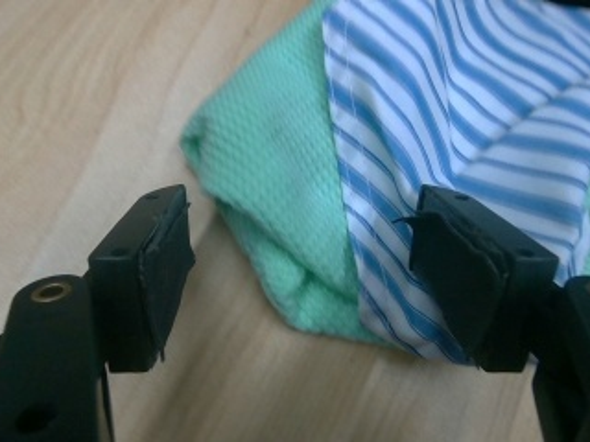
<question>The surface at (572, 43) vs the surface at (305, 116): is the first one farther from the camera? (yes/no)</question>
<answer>Yes.</answer>
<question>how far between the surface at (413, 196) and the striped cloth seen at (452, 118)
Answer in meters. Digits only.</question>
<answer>0.038</answer>
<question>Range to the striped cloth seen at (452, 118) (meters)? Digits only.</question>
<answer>0.123</answer>
